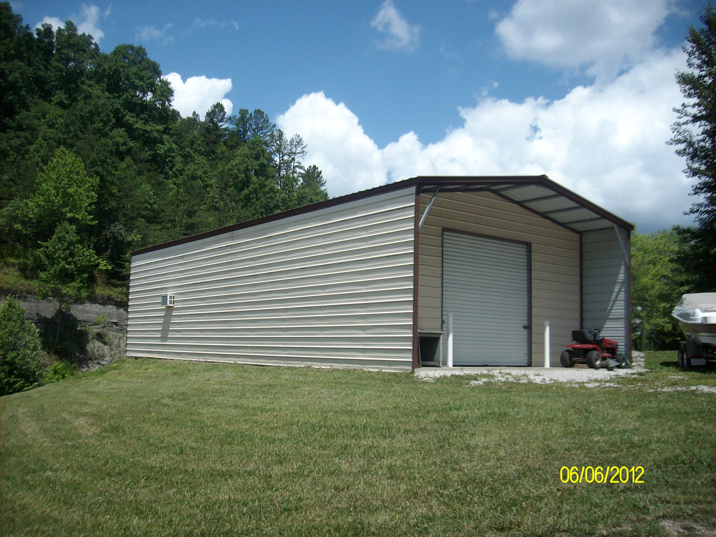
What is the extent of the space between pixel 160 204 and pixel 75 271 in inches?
523

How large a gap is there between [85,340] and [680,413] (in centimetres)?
2522

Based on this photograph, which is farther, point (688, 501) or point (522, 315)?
point (522, 315)

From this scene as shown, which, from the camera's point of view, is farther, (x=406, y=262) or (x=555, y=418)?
(x=406, y=262)

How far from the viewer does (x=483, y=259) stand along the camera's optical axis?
43.5ft

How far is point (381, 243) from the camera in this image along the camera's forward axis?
11.0 m

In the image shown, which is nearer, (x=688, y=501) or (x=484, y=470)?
(x=688, y=501)

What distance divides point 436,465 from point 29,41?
31.3ft

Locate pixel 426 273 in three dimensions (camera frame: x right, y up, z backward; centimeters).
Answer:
(151, -11, -1187)

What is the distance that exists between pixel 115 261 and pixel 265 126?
33911 mm

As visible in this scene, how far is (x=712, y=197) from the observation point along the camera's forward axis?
64.0 feet

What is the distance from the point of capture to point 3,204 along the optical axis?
27547 mm

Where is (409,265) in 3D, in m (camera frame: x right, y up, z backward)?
(0.99, 0.06, -10.37)

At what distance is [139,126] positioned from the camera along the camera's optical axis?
46219 millimetres

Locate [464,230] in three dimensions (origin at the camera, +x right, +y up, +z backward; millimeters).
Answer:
(2535, 897, -12727)

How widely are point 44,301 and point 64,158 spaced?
7.09 metres

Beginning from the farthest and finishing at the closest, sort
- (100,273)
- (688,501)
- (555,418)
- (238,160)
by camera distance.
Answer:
(238,160)
(100,273)
(555,418)
(688,501)

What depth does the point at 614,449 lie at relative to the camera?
4660 mm

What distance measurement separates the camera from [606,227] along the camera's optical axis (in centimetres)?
1459

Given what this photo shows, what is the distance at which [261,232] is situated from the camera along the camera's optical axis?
1433 centimetres

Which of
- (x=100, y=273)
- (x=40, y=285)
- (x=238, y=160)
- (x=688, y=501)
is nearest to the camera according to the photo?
(x=688, y=501)

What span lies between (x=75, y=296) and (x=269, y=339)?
1552cm

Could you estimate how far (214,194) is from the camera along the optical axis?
4406 centimetres
